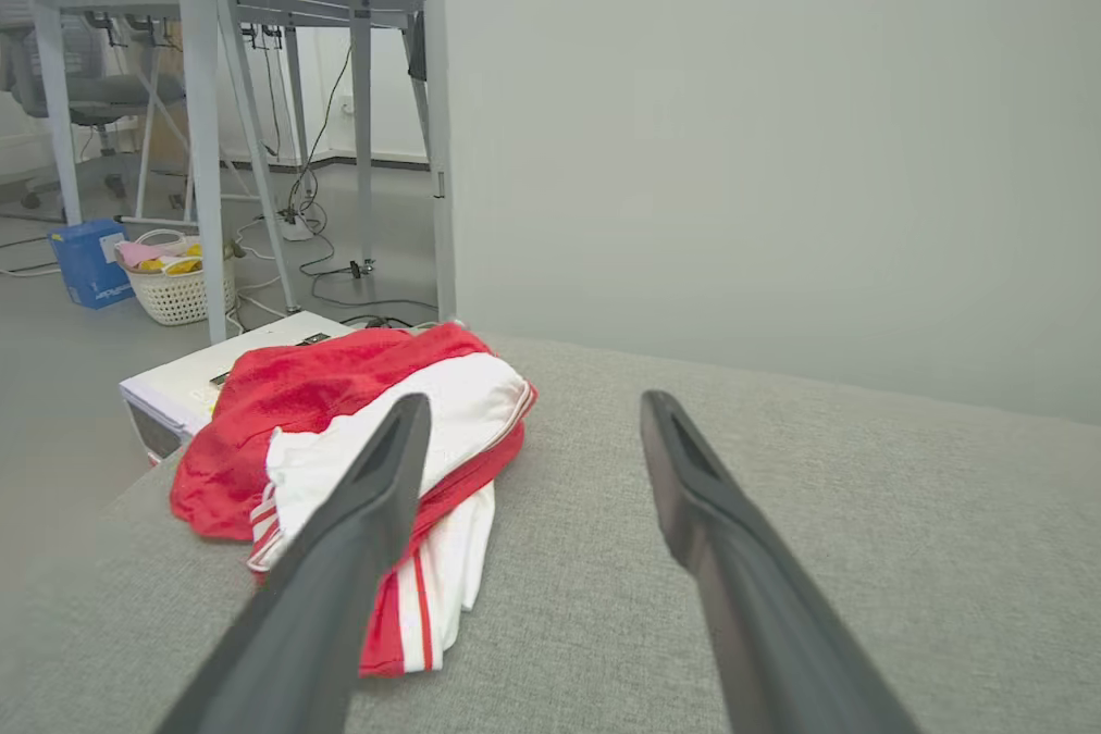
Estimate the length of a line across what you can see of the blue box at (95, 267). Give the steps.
Real size: about 21.4 cm
Opposite edges: (82, 223), (107, 304)
Size in pixels = sqrt((107 - 82)^2 + (304 - 223)^2) = 85 px
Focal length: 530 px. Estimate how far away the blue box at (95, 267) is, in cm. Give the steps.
Distance = focal length * real size / size in pixels = 530 * 21.4 / 85 = 133.4 cm
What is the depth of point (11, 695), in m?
0.217
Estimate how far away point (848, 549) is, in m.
0.277
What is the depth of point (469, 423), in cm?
27.5
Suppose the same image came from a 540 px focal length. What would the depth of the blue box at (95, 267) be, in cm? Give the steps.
Distance = focal length * real size / size in pixels = 540 * 21.4 / 85 = 136.0 cm
